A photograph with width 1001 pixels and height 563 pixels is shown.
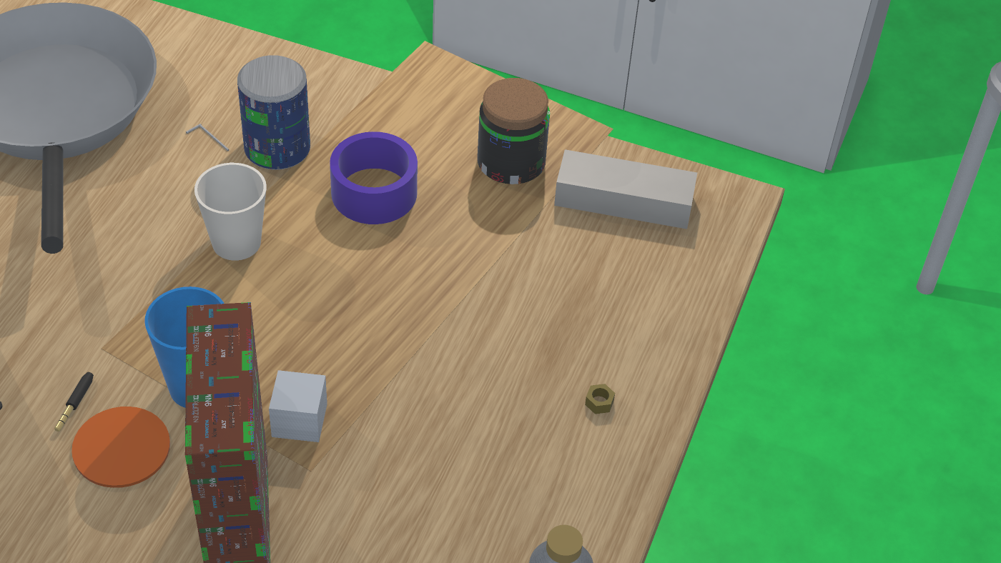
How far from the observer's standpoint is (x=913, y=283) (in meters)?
2.674

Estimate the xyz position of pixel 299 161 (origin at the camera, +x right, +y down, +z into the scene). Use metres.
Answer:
(-0.223, -0.134, 1.843)

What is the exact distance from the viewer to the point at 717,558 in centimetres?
232.0

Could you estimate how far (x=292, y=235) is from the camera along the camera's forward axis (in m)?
1.779

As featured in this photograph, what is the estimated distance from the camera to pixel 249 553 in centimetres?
142.6

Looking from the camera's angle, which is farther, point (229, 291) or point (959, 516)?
point (959, 516)

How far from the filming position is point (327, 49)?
9.776ft

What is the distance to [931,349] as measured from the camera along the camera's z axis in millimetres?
2586

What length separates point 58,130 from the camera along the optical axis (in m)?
1.862

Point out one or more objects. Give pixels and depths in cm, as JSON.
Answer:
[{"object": "cup", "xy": [228, 197], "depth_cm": 175.5}]

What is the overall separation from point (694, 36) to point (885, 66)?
47.9 cm

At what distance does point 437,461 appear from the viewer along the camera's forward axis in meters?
1.596

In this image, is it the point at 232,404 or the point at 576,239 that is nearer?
the point at 232,404

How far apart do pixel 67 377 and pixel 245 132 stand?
345mm

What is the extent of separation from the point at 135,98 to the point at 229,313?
0.583m

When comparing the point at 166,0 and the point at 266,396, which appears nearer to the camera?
the point at 266,396

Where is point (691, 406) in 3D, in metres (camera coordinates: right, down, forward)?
(0.190, 0.125, 1.653)

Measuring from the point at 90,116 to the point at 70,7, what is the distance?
0.153 m
